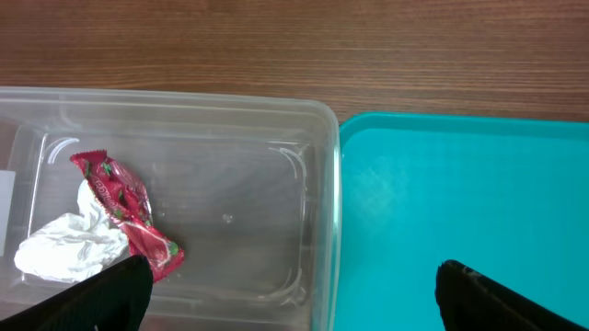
Should the end effector go left or right so it's aligned with the red wrapper?
=> Pretty sure it's left.
In gripper-forward terms, how far away is the red wrapper from the tips? I need it in inches.
=> 6.1 inches in the pointing direction.
